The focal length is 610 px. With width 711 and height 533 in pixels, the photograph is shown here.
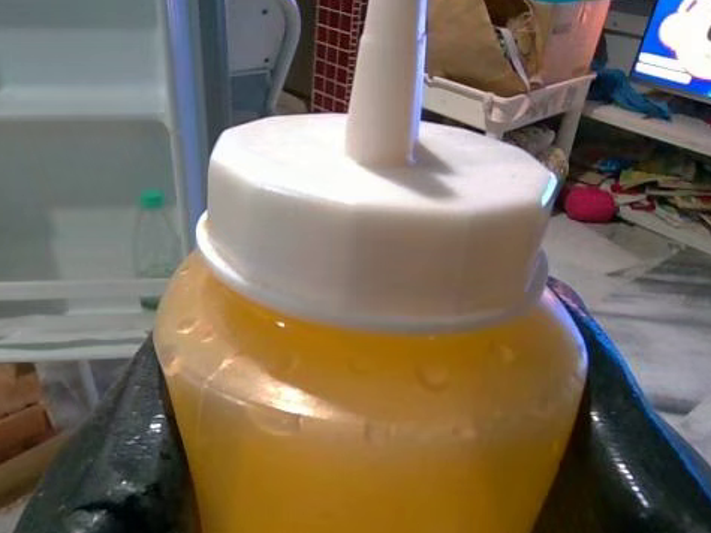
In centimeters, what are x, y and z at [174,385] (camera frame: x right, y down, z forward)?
(-1.9, 1.2, 6.1)

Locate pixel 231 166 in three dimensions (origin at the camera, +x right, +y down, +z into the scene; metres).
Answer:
(-0.013, -0.010, 0.062)

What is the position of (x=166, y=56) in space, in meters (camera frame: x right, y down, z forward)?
(-0.198, -0.220, 0.619)

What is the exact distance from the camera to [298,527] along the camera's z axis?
0.199 ft

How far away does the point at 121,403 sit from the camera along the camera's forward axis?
6.3 centimetres

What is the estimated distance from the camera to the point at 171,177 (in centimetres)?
73.7

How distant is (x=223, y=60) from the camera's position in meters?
0.70

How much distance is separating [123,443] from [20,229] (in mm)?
832

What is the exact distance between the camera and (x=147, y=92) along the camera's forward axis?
69.4 centimetres

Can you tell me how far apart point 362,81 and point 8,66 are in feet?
2.46

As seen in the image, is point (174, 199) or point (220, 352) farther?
point (174, 199)

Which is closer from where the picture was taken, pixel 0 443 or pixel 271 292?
pixel 271 292

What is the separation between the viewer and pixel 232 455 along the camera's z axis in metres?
0.06

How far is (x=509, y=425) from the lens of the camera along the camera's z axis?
0.198ft

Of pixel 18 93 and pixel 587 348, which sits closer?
pixel 587 348

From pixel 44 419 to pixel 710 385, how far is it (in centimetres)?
133.8

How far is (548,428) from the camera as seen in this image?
0.06m

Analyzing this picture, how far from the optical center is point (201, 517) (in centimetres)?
6.4

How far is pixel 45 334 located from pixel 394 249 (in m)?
0.86

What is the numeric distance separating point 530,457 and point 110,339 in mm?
837

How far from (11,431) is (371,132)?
3.427 ft
